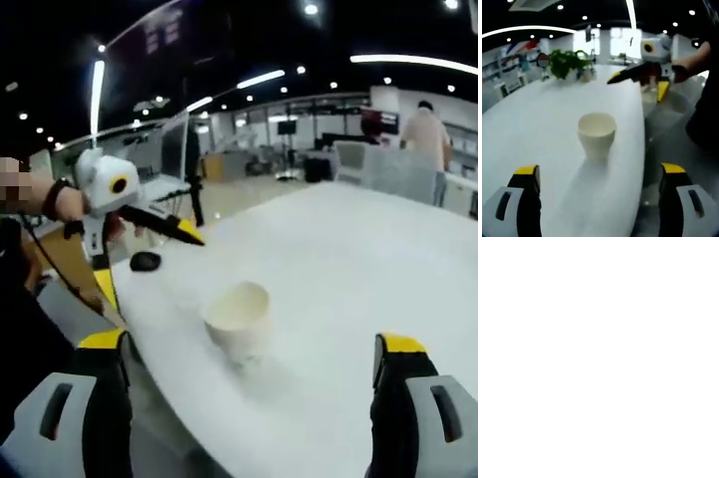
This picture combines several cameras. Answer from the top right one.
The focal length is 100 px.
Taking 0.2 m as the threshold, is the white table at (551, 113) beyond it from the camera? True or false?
true
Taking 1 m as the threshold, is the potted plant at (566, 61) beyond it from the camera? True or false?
false
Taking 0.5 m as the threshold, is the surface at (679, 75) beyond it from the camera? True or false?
false
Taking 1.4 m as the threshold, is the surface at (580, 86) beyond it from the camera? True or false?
false
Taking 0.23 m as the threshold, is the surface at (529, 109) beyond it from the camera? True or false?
true
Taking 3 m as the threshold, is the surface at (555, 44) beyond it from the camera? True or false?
true
